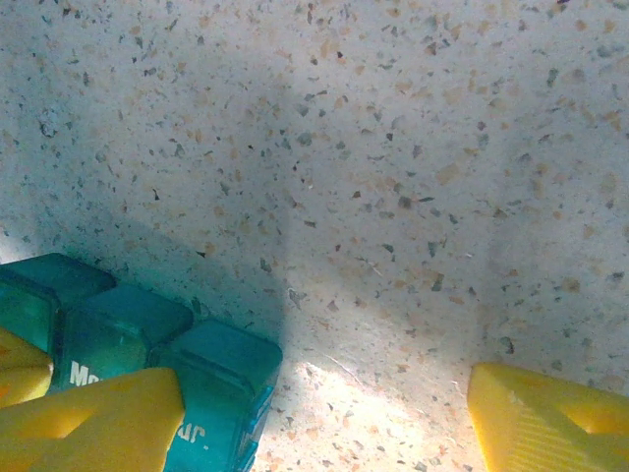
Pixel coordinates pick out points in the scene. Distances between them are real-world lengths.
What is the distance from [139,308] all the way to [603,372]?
0.378 feet

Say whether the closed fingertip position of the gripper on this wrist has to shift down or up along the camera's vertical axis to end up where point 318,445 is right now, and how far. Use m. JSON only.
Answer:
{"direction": "down", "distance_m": 0.025}

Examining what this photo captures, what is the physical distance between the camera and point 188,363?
91 mm

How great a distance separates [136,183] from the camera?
11.3 cm

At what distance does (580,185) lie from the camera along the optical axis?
0.081m

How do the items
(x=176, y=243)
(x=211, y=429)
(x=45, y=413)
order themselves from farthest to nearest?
(x=176, y=243) > (x=211, y=429) > (x=45, y=413)

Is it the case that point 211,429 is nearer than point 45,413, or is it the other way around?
point 45,413

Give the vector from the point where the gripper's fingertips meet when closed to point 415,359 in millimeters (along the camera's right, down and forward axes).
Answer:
(24, -4, 5)

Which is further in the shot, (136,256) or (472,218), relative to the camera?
(136,256)

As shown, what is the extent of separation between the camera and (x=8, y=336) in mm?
94

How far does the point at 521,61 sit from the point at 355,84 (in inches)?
1.39

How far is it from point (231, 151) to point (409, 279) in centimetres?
5.7

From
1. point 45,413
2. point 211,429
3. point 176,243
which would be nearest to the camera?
point 45,413

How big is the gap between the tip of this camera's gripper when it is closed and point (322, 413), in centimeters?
2.2

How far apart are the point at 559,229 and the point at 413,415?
2.31 inches

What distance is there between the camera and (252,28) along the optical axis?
0.310 ft

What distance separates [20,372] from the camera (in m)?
0.091

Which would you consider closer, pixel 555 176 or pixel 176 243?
pixel 555 176

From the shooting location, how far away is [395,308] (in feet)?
0.319

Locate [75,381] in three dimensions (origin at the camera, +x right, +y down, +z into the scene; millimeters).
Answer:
(-64, 38, 101)

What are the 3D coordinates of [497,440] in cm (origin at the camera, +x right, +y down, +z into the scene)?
(3.8, 4.2, 7.9)

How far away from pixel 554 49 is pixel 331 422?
106mm

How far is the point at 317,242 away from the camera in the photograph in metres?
0.100

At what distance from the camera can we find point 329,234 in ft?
0.323

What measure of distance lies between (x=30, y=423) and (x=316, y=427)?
2.76 inches

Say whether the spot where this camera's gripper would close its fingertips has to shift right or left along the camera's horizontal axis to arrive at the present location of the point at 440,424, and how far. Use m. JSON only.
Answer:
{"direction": "right", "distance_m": 0.031}

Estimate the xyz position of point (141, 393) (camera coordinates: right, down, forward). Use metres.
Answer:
(-0.035, 0.031, 0.076)
